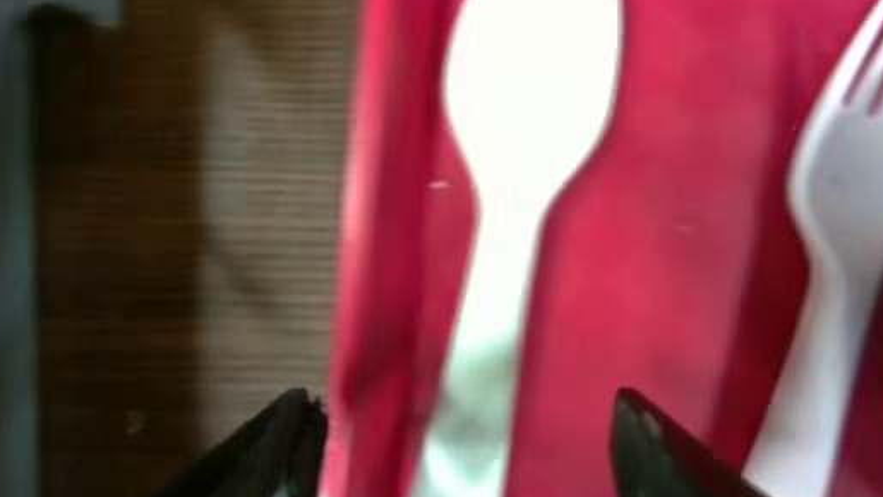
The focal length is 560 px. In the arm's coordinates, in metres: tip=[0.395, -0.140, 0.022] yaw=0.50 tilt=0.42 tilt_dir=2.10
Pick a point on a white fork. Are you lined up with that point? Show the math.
White fork: pixel (861, 158)
Where the gripper would land: (464, 372)
Offset right in the picture ~ 0.083 m
Offset up in the picture ~ 0.047 m
Picture right, in the arm's axes = (cos(yaw), sin(yaw)) = (cos(0.50), sin(0.50)) = (0.878, 0.479)
Picture up, in the arm's axes = (-sin(yaw), cos(yaw)) = (-0.479, 0.878)
Move = offset right * picture right + offset up * picture up = 0.083 * (0.878, 0.479) + 0.047 * (-0.479, 0.878) = (0.050, 0.081) m
Goal = tip + move = (0.395, -0.140) + (0.050, 0.081) = (0.445, -0.059) m
Distance to move = sqrt(0.050**2 + 0.081**2) = 0.095 m
Lined up (within 0.02 m)? 0.095 >= 0.02, so no
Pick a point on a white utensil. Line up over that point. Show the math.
White utensil: pixel (532, 53)
Where the gripper would land: (464, 372)
Offset right in the picture ~ 0.013 m
Offset up in the picture ~ 0.068 m
Picture right, in the arm's axes = (cos(yaw), sin(yaw)) = (cos(0.50), sin(0.50)) = (0.878, 0.479)
Picture up, in the arm's axes = (-sin(yaw), cos(yaw)) = (-0.479, 0.878)
Move = offset right * picture right + offset up * picture up = 0.013 * (0.878, 0.479) + 0.068 * (-0.479, 0.878) = (-0.021, 0.066) m
Goal = tip + move = (0.395, -0.140) + (-0.021, 0.066) = (0.374, -0.074) m
Distance to move = sqrt((-0.021)**2 + 0.066**2) = 0.069 m
Lined up already (within 0.02 m)? 0.069 >= 0.02, so no
